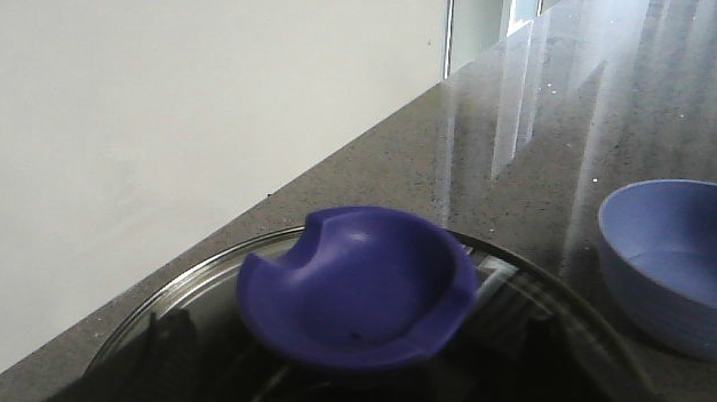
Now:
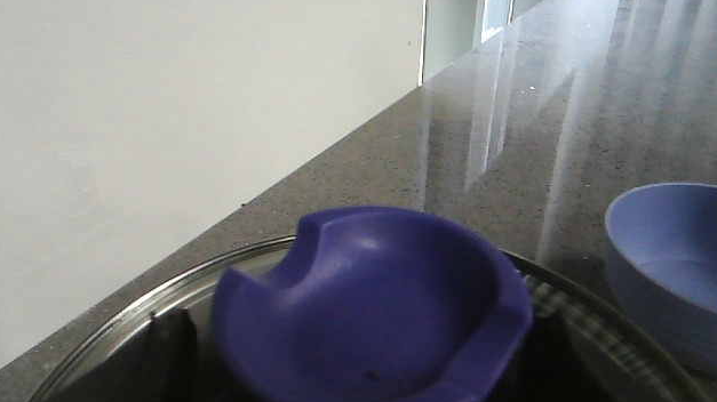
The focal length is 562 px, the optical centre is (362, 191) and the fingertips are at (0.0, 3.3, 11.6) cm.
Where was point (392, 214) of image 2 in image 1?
[380, 213]
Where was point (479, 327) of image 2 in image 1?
[436, 302]
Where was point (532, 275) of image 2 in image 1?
[513, 265]
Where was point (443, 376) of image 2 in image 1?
[404, 336]
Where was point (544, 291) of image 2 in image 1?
[524, 280]
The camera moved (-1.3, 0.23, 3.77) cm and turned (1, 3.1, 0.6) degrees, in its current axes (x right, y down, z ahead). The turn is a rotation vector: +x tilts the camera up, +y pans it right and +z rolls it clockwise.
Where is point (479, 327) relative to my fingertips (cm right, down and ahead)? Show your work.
Match in image 1: (436, 302)
Lens distortion: small
Corrected for the turn = (436, 302) rotated by (-1, -3.1, -0.6) degrees = (407, 311)
Parallax in x = 407 - 479 = -72 px
Pixels from centre = 407 - 362 = 45 px
Depth = (focal length × move right - pixels from centre × move ahead) / parallax = (562 × (-1.3) - 45 × 3.77) / (-72) = (-730.6 - 169.65) / (-72) = -900.25 / (-72) = 12.5 cm
Right of the camera = (x - centre x) × depth / focal length = (479 - 362) × 12.5 / 562 = 2.6 cm
Down from the camera = (y - centre y) × depth / focal length = (327 - 191) × 12.5 / 562 = 3.0 cm
Offset = (right, down, depth) - fingertips = (2.6, 3.0, 12.5) - (0.0, 3.3, 11.6) = (2.6, -0.3, 0.9) cm
Between the fingers? maybe
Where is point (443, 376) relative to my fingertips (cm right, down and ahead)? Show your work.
Match in image 1: (404, 336)
Lens distortion: small
Corrected for the turn = (404, 336) rotated by (-1, -3.1, -0.6) degrees = (375, 346)
Parallax in x = 375 - 443 = -68 px
Pixels from centre = 375 - 362 = 13 px
Depth = (focal length × move right - pixels from centre × move ahead) / parallax = (562 × (-1.3) - 13 × 3.77) / (-68) = (-730.6 - 49.01) / (-68) = -779.61 / (-68) = 11.5 cm
Right of the camera = (x - centre x) × depth / focal length = (443 - 362) × 11.5 / 562 = 1.7 cm
Down from the camera = (y - centre y) × depth / focal length = (376 - 191) × 11.5 / 562 = 3.8 cm
Offset = (right, down, depth) - fingertips = (1.7, 3.8, 11.5) - (0.0, 3.3, 11.6) = (1.7, 0.5, -0.1) cm
Between the fingers? yes
